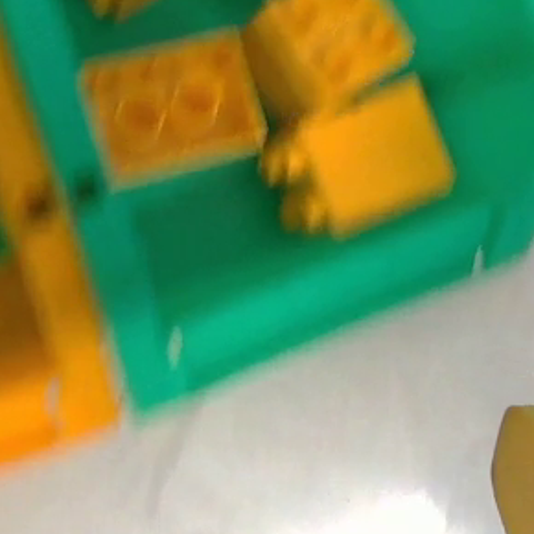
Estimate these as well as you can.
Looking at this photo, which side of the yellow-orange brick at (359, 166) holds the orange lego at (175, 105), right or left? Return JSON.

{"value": "left"}

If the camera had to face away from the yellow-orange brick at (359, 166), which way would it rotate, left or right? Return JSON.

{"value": "left"}

